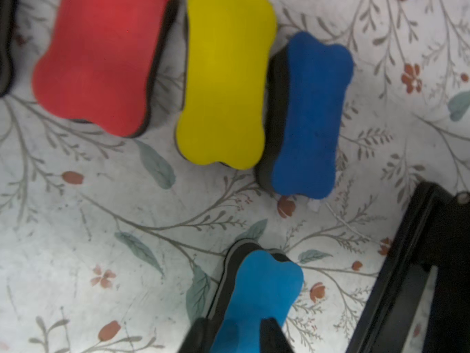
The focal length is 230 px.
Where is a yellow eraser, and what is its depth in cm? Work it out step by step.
Position in the image: (232, 23)
Edges: (186, 76), (265, 83)
Size in the image = √((265 − 186)² + (83 − 76)²) = 79 px
Physical size ≈ 3.4 cm
Depth = focal length × physical size ÷ size in the image = 230 × 3.4 ÷ 79 = 9.9 cm
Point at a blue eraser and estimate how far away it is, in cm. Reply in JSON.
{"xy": [310, 69], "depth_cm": 10.8}
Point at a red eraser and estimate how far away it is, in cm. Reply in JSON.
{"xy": [94, 71], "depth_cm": 8.4}
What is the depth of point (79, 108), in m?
0.08
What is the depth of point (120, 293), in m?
0.11
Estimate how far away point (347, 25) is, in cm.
13.5
